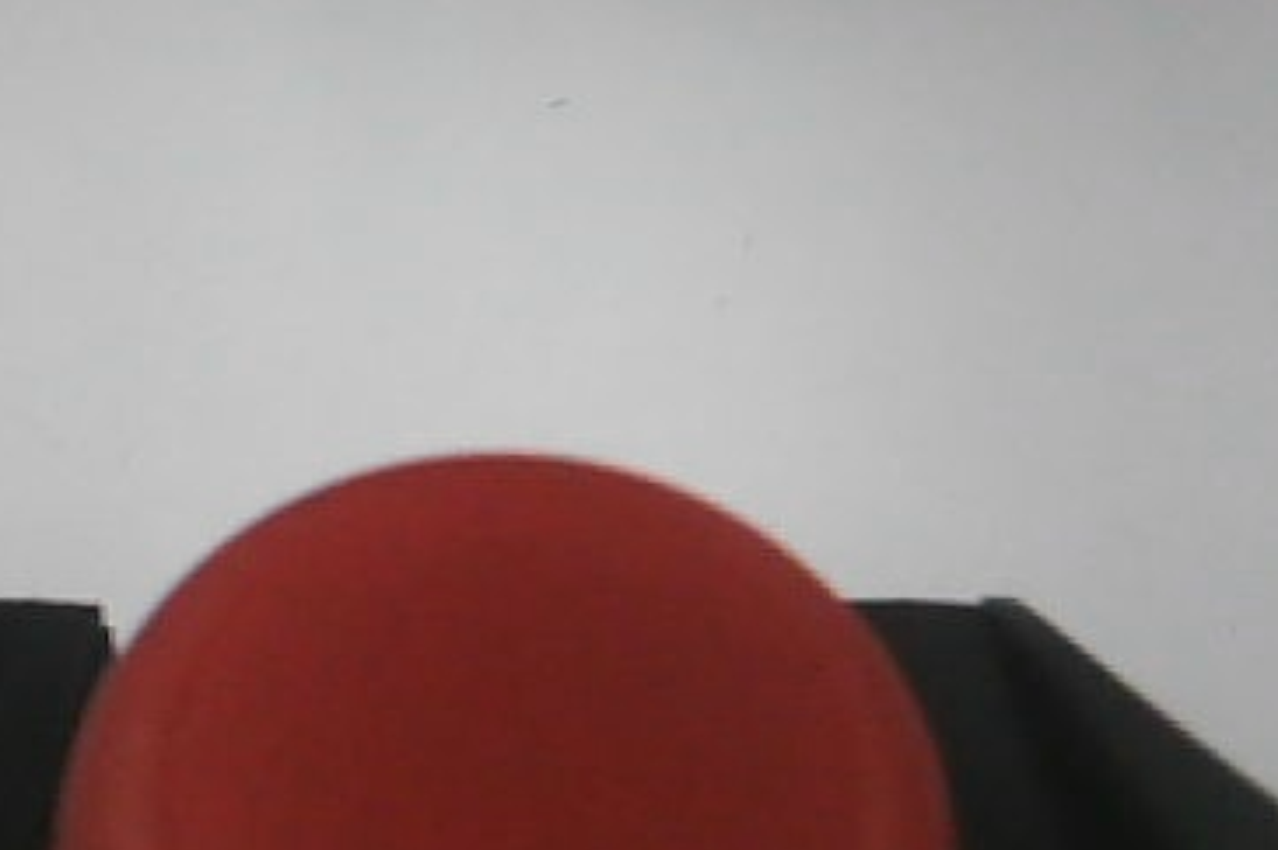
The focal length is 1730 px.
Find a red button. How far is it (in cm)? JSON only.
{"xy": [505, 809], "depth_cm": 7.9}
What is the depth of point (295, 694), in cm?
8.5
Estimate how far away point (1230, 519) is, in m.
0.184
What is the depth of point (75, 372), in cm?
20.7
